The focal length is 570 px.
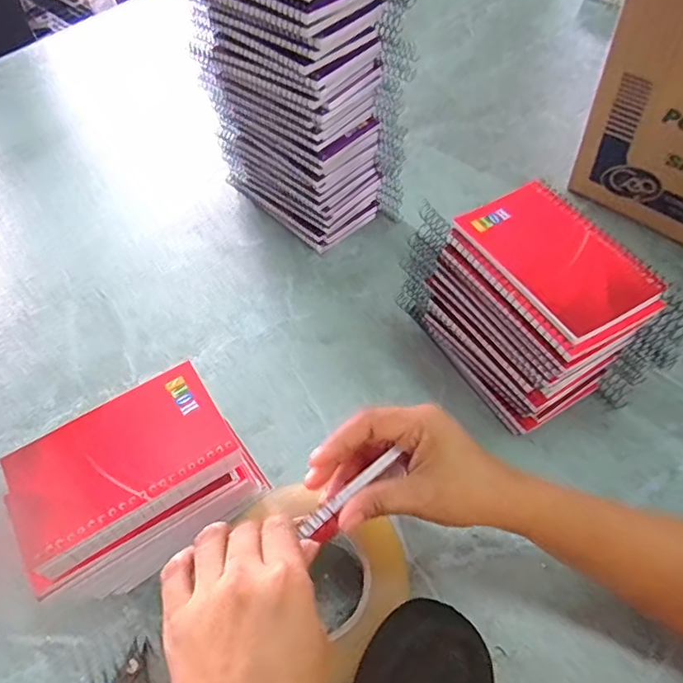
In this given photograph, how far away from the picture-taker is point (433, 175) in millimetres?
683

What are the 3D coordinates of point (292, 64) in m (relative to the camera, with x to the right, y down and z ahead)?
(-0.040, -0.225, 0.464)

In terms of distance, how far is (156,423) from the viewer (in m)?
0.37

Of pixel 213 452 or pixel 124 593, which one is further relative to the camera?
pixel 124 593

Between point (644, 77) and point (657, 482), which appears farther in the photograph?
point (644, 77)

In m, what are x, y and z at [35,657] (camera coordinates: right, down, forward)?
(-0.219, 0.226, 0.409)

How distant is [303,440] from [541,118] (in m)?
0.53

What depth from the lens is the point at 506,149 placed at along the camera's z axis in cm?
69.6

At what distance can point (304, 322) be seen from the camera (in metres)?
0.57

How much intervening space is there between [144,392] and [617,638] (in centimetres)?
36.5

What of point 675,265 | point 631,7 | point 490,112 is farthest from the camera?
point 490,112

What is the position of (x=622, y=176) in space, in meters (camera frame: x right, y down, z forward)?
(0.289, -0.170, 0.583)

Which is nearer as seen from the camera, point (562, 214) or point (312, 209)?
point (562, 214)

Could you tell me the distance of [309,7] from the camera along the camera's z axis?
407mm

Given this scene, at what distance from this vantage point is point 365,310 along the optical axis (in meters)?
0.57

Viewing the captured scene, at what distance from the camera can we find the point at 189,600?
0.27m

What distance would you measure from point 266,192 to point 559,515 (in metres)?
0.46

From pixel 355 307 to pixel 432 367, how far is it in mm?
106

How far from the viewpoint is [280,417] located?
0.50 metres

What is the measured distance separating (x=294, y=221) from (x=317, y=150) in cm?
11.9

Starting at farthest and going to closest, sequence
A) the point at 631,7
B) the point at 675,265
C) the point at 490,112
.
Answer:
the point at 490,112, the point at 675,265, the point at 631,7

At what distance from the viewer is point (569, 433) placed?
473 mm

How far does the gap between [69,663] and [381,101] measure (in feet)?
1.74
